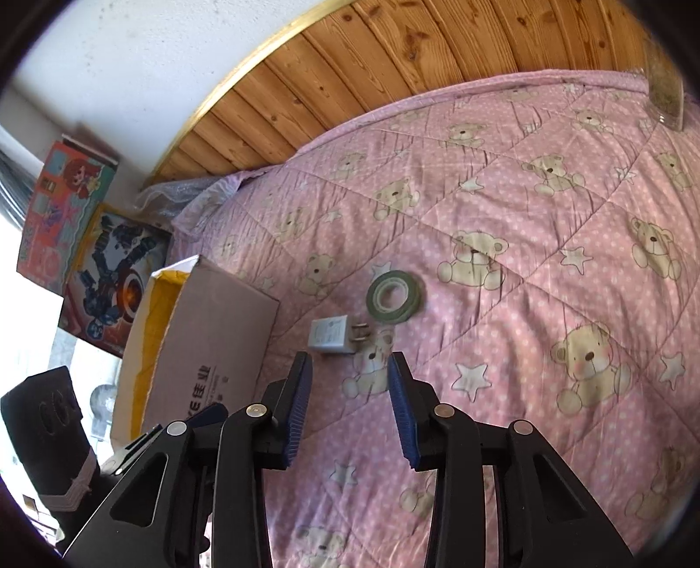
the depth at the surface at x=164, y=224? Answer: Roughly 0.719 metres.
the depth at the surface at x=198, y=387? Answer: Roughly 0.226 metres.
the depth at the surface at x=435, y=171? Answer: Roughly 0.275 metres.
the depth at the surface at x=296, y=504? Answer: Roughly 0.191 metres.
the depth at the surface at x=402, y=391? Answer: Roughly 0.089 metres.
